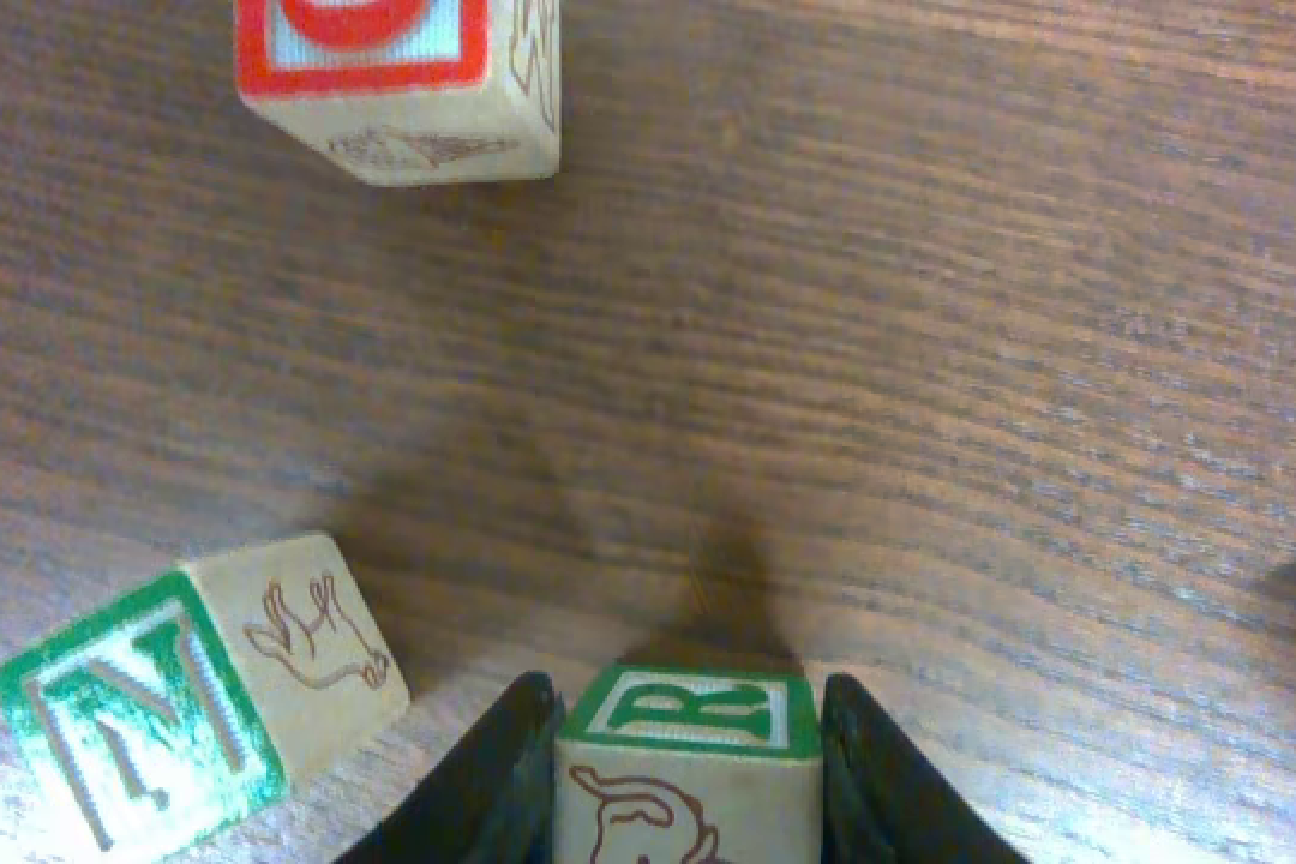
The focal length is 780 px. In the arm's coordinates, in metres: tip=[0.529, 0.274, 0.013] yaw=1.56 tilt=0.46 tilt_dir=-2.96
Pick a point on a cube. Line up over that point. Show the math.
Cube: pixel (685, 745)
Where the gripper would land: (680, 714)
Error right in the picture ~ 0.002 m
Error up in the picture ~ 0.001 m
Picture right, in the arm's axes = (cos(yaw), sin(yaw)) = (cos(1.56), sin(1.56)) = (0.011, 1.000)
Picture up, in the arm's axes = (-sin(yaw), cos(yaw)) = (-1.000, 0.011)
Move = error right * picture right + error up * picture up = 0.002 * (0.011, 1.000) + 0.001 * (-1.000, 0.011) = (-0.001, 0.002) m
Goal = tip + move = (0.529, 0.274) + (-0.001, 0.002) = (0.528, 0.276) m
Length of the move = sqrt((-0.001)**2 + 0.002**2) = 0.002 m
Lined up already (within 0.02 m)? 0.002 < 0.02, so yes
